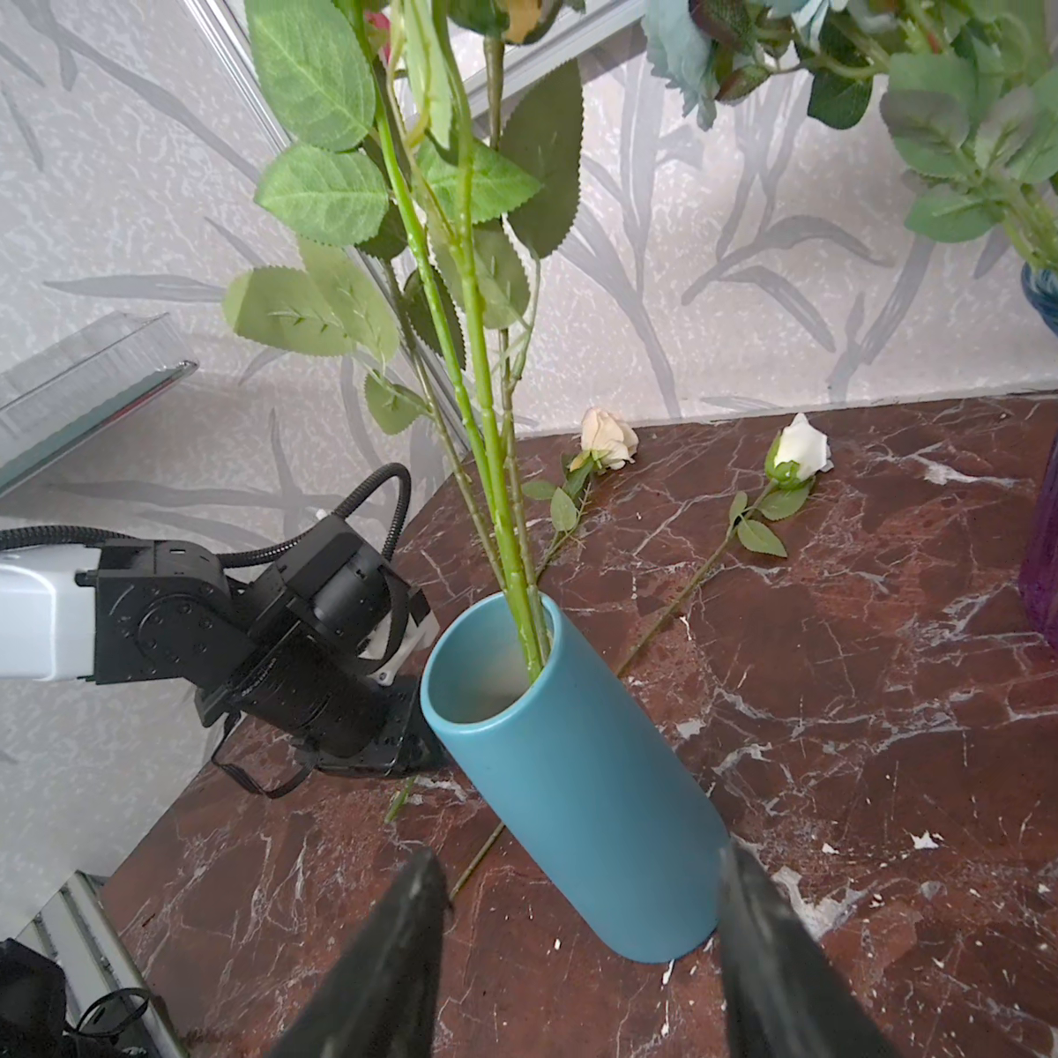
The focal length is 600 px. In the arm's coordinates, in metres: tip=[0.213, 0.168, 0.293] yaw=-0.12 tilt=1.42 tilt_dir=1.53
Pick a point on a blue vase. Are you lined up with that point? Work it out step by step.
Blue vase: pixel (555, 743)
Where the gripper would land, going straight down: below the picture
Gap right in the picture ~ -0.052 m
Gap up in the picture ~ 0.099 m
Picture right, in the arm's axes = (cos(yaw), sin(yaw)) = (cos(-0.12), sin(-0.12)) = (0.993, -0.120)
Picture up, in the arm's axes = (-sin(yaw), cos(yaw)) = (0.120, 0.993)
Move = gap right * picture right + gap up * picture up = -0.052 * (0.993, -0.120) + 0.099 * (0.120, 0.993) = (-0.040, 0.105) m
Target = tip + move = (0.213, 0.168) + (-0.040, 0.105) = (0.173, 0.273) m
Distance to move = sqrt((-0.040)**2 + 0.105**2) = 0.112 m
Lined up (within 0.02 m)? 0.112 >= 0.02, so no
